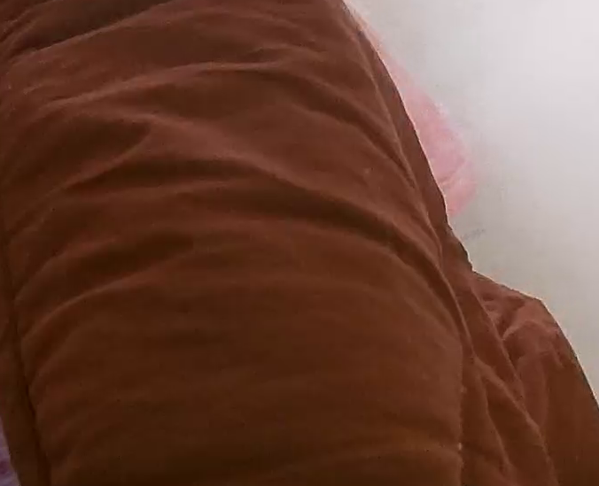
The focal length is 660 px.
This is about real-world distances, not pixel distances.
So how far is the point at (485, 211) from the point at (587, 77)?
47 cm
Let me check the distance from the point at (555, 246) to the point at (556, 313).
17 cm
How far is the point at (485, 211) from where the picture was taken?
172 cm
How far away does the point at (555, 246) sit from the point where this was shot?
157 cm
Guess how far the point at (556, 313) is from the lens.
152 cm
Compute the depth of the point at (587, 77) in camera coordinates.
165 cm
